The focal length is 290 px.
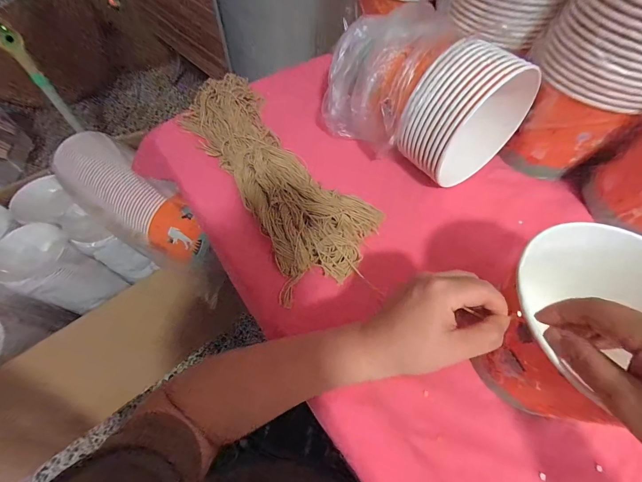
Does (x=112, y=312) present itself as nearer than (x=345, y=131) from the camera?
No

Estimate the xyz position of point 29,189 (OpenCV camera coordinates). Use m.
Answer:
(-0.774, -0.137, 0.778)

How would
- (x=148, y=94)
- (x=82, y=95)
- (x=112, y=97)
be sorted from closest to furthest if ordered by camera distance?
1. (x=82, y=95)
2. (x=112, y=97)
3. (x=148, y=94)

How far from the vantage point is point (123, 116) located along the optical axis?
1.738 meters

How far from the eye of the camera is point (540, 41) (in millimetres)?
381

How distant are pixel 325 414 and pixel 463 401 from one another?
0.474 ft

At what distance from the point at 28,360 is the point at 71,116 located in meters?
1.292

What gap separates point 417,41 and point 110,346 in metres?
0.965

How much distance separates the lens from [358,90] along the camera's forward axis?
417 mm

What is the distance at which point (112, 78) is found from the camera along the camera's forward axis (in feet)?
4.823

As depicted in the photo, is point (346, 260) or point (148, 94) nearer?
point (346, 260)

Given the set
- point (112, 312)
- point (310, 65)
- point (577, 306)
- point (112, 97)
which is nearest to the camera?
point (577, 306)

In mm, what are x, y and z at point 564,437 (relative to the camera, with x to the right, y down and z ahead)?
(243, 196, 293)

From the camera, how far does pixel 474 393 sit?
311mm

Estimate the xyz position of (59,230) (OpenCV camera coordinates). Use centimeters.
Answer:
(-71.1, -3.0, 79.6)

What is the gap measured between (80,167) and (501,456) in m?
0.926

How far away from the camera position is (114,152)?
77.7cm

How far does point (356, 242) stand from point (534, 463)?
0.279m

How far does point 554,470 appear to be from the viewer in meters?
0.280

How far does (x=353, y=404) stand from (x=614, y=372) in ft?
0.711

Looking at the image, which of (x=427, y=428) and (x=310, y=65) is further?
(x=310, y=65)

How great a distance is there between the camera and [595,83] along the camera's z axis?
36.5 centimetres

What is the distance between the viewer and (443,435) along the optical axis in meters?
0.291
